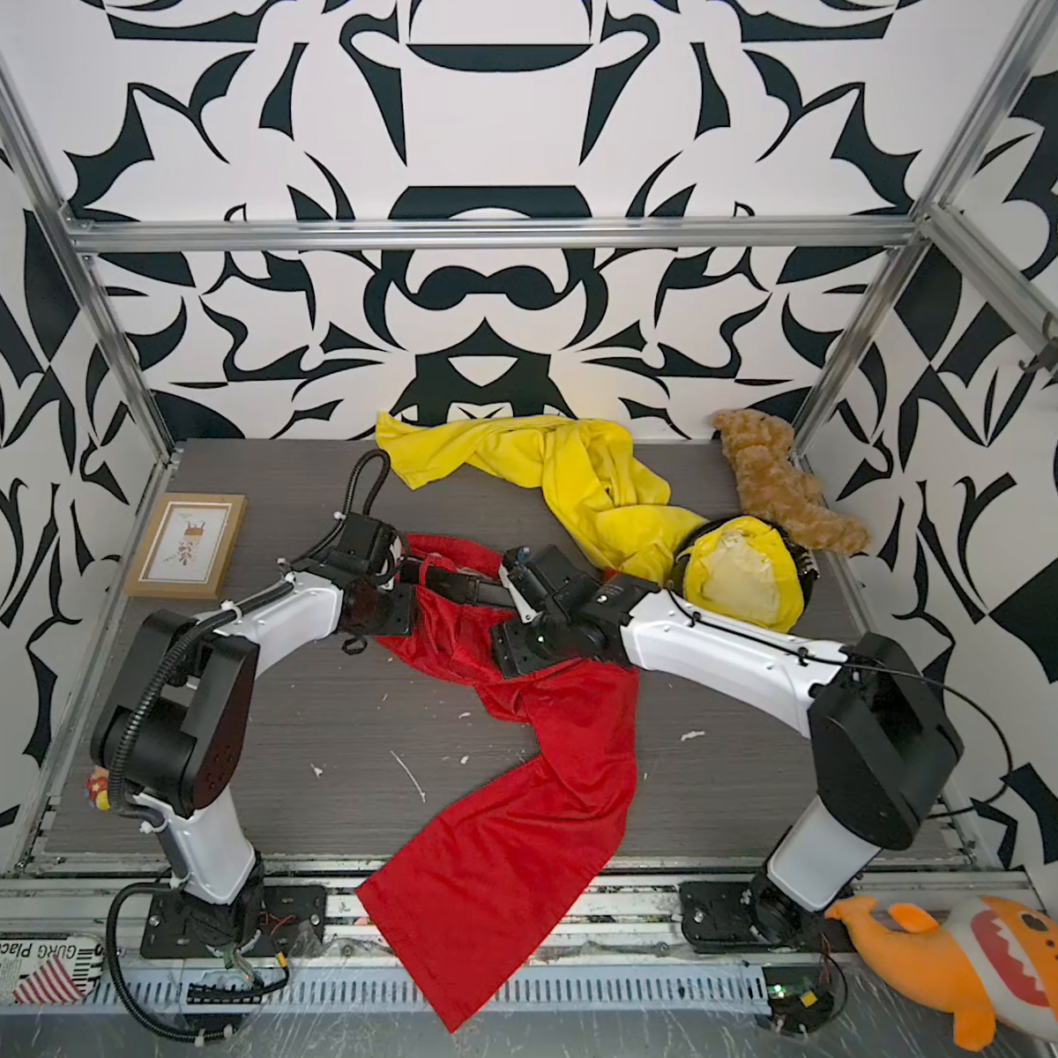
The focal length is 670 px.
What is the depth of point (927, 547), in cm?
94.3
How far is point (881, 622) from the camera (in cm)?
105.0
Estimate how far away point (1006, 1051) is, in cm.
68.5
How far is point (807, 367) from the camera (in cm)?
114.0
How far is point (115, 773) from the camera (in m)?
0.427
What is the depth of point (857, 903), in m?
0.749
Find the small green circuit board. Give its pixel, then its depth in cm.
(800, 998), 71.8 cm
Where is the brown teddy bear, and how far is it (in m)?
(772, 483), 1.069 m
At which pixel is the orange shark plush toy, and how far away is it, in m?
(995, 964), 0.658 m
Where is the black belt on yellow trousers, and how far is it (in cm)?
(807, 568), 102.7 cm
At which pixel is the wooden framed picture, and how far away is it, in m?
(190, 544), 1.066 m
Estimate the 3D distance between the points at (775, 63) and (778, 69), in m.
0.010
